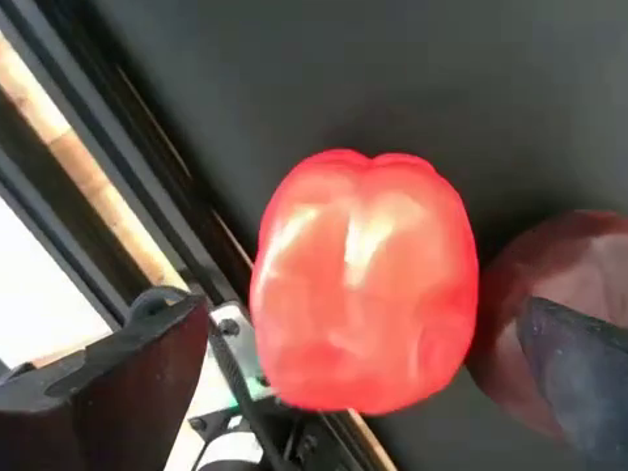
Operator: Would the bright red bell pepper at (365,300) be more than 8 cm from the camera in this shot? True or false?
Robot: true
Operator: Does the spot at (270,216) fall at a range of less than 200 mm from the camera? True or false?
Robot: true
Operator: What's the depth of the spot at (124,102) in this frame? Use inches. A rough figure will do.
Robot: 7 in
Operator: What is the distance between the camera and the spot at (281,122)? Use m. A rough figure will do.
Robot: 0.18 m
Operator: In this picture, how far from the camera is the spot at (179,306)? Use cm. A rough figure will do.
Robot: 10 cm
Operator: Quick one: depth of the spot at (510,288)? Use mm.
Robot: 136 mm
